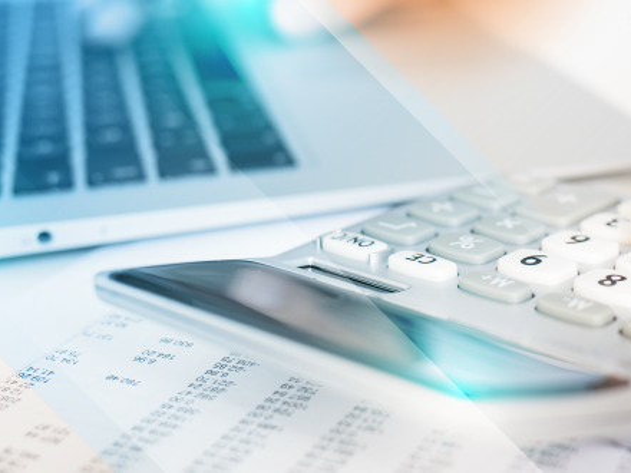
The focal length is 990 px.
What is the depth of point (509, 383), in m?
0.154
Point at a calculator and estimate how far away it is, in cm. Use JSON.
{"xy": [521, 306], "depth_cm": 18.3}
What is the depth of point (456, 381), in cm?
15.6
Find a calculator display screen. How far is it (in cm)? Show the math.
Position in the image: (362, 330)
Edges: (116, 274), (615, 381)
Apparent span = √((615 - 116)² + (381 - 274)²) = 510 px
Real span ≈ 8.8 cm
Depth = focal length × real span / apparent span = 990 × 8.8 / 510 = 17.1 cm
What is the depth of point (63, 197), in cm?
24.4
